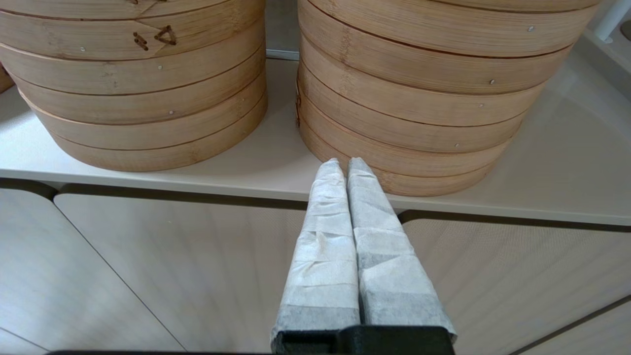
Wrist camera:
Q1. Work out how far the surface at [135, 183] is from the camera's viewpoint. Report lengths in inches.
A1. 11.9

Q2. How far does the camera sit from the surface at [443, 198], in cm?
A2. 27.6

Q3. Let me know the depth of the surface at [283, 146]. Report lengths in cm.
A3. 33.8

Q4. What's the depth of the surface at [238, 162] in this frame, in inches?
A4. 12.6

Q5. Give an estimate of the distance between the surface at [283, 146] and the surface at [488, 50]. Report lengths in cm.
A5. 20.7

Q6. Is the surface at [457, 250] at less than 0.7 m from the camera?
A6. yes

